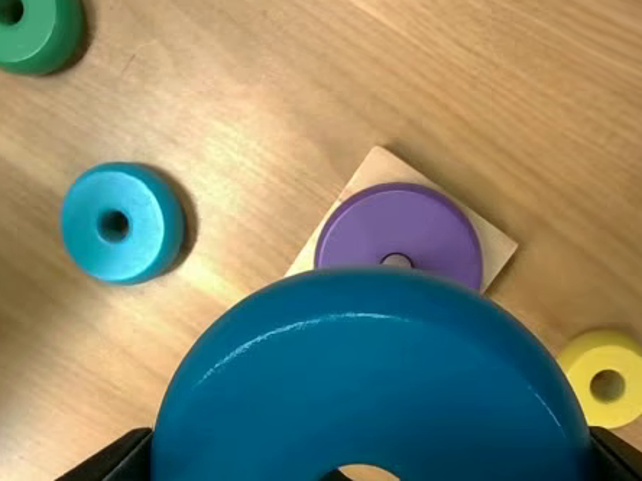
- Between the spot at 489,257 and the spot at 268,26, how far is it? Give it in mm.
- 159 millimetres
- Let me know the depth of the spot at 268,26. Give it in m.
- 0.286 metres
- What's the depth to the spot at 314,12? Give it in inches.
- 11.1 inches
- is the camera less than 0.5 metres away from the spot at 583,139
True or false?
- true
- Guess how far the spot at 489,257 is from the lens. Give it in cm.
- 26.2 centimetres
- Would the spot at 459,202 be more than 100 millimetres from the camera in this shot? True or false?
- true
